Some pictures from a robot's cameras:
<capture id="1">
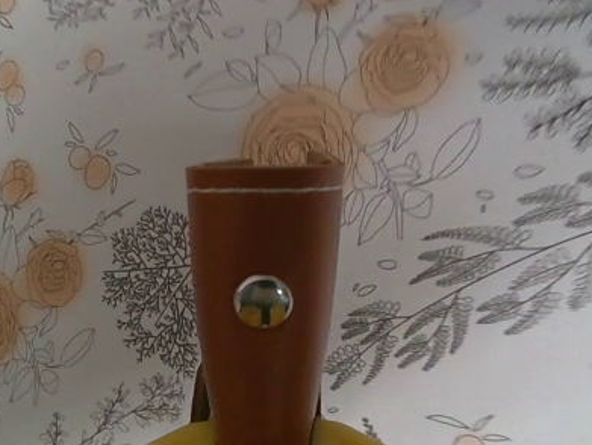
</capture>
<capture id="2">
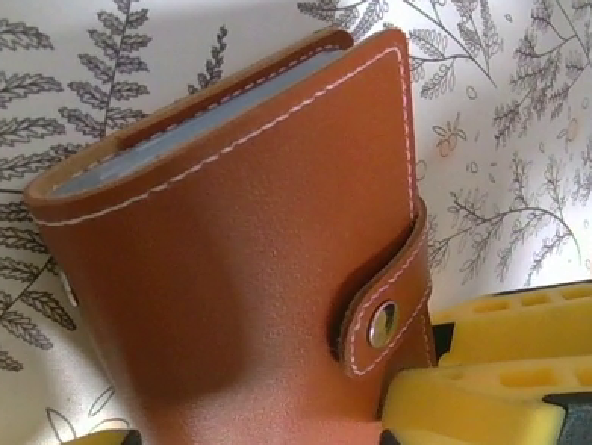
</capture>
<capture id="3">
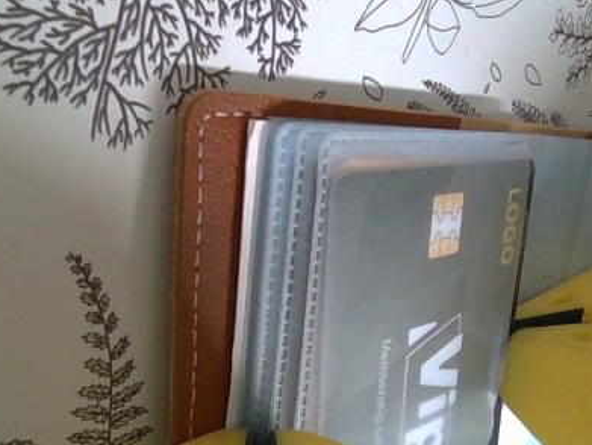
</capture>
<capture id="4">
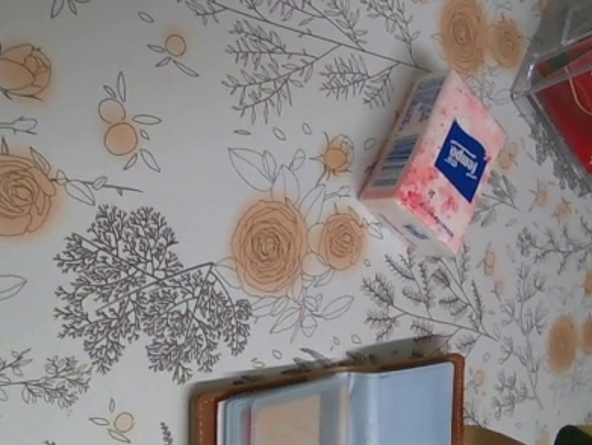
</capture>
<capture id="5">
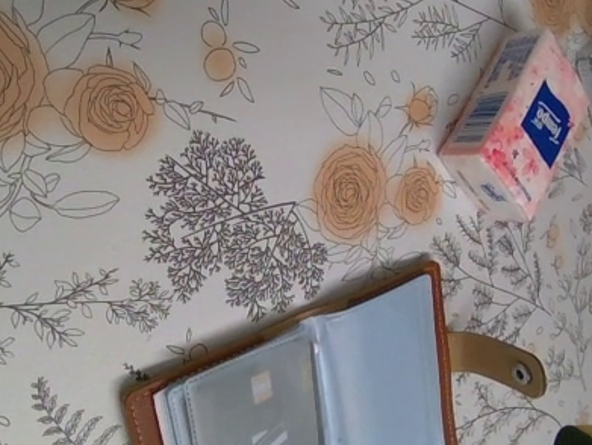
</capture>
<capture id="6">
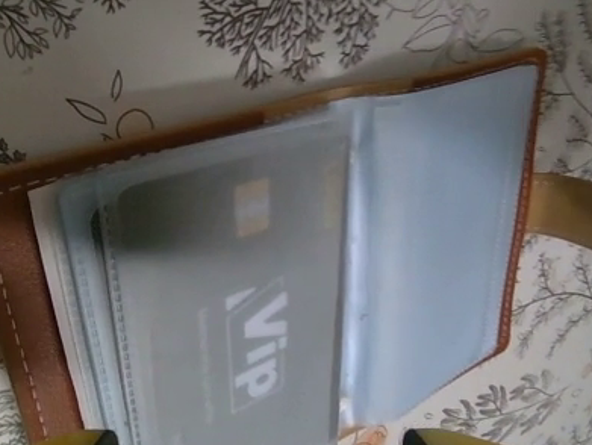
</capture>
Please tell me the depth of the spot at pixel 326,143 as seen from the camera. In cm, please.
12.2 cm
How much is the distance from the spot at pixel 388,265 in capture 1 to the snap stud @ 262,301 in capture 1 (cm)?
12.0 cm
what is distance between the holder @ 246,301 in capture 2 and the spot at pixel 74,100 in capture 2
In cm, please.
4.1 cm
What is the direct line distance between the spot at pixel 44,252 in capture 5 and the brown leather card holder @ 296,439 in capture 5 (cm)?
12.1 cm
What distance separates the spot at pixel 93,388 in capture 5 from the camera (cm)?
18.6 cm
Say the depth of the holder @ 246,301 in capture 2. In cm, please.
9.5 cm
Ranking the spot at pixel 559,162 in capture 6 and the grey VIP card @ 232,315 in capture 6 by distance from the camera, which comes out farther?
the spot at pixel 559,162 in capture 6
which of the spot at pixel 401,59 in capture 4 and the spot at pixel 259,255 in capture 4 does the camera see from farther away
the spot at pixel 401,59 in capture 4
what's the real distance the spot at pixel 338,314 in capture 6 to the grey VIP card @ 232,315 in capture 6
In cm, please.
3.3 cm
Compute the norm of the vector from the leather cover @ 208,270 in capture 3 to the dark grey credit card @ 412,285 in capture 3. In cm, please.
4.1 cm
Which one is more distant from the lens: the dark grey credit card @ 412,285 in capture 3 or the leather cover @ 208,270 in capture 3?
the dark grey credit card
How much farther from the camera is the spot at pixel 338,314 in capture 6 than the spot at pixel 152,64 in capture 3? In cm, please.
6.4 cm
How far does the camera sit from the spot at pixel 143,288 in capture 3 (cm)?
8.4 cm
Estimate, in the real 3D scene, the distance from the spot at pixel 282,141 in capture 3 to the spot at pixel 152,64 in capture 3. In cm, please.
2.2 cm
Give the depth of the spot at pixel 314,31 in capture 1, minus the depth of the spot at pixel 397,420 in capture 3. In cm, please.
8.2 cm
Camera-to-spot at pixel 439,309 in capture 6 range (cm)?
17.2 cm
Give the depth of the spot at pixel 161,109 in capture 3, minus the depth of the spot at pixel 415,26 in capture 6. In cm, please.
-6.3 cm
